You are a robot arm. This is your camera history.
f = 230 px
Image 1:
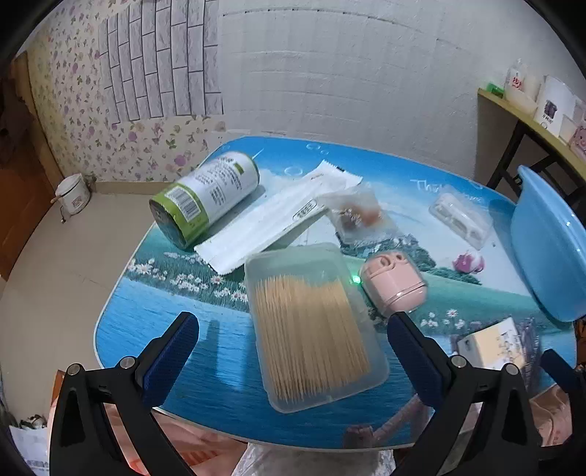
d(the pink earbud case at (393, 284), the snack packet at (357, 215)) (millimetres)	85
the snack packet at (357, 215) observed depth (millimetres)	196
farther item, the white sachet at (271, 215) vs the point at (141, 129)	point at (141, 129)
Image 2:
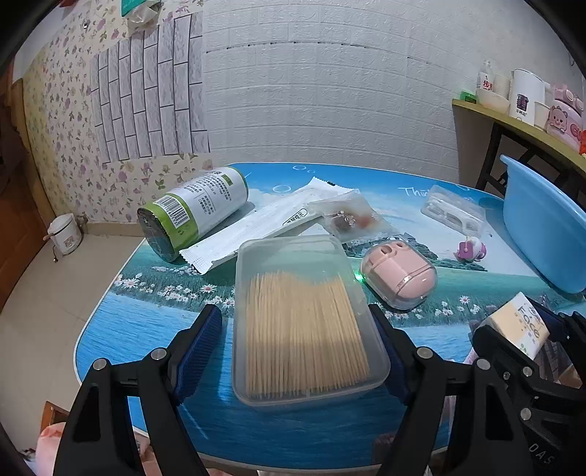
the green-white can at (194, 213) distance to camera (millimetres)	153
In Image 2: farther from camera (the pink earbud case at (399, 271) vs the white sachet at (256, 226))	white sachet
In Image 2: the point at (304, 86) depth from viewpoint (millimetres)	595
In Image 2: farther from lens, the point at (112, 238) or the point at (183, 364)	point at (112, 238)
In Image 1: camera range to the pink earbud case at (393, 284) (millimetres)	129
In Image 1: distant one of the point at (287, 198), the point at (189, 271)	point at (287, 198)
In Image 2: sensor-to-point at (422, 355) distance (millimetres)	67
